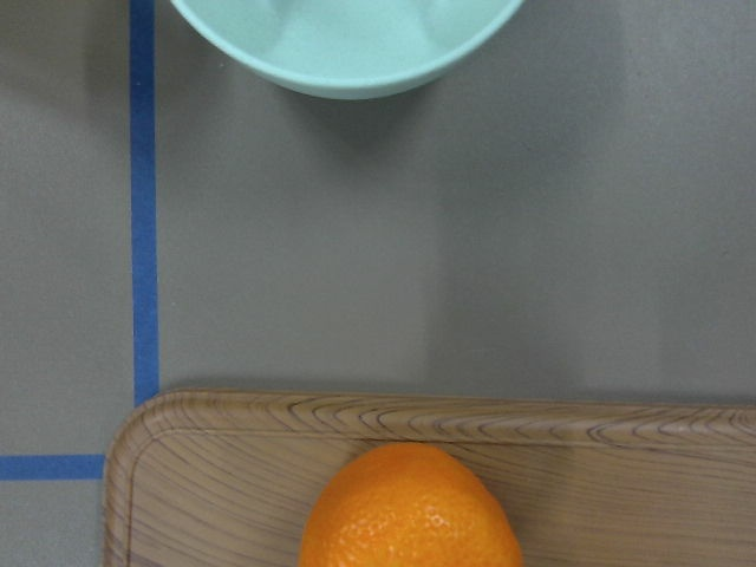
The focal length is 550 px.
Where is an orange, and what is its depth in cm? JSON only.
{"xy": [405, 504], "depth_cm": 16.2}
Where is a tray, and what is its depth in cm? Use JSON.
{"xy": [216, 475], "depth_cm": 20.6}
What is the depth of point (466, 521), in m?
0.165
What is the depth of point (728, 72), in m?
0.224
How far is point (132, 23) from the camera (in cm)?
22.2
